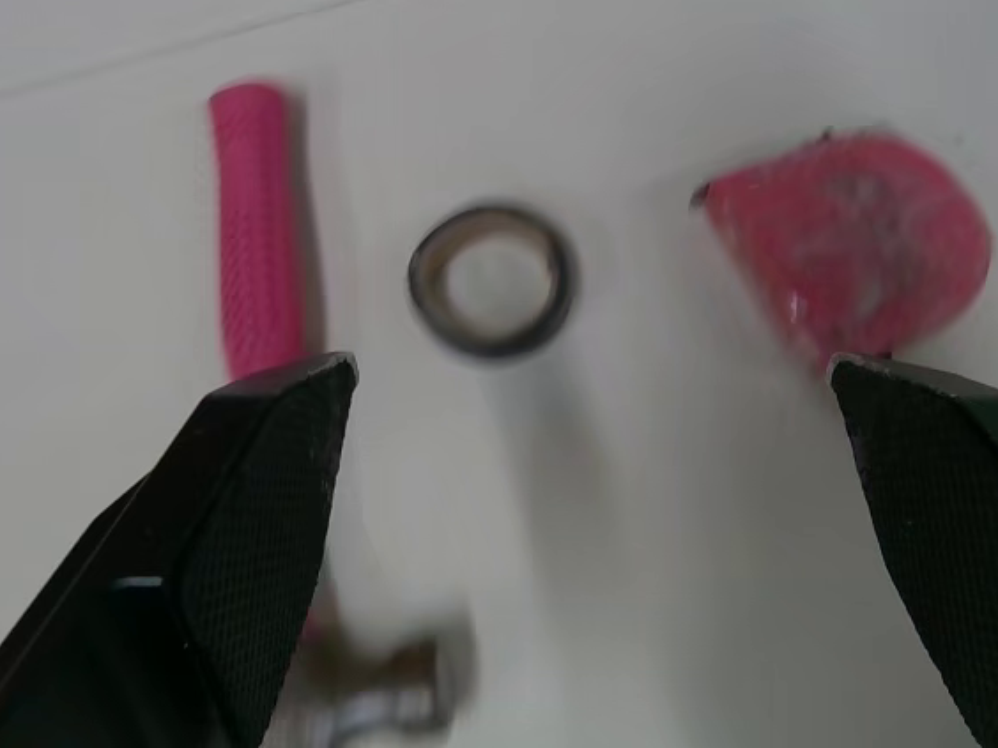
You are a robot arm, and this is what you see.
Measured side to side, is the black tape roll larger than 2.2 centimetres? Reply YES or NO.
YES
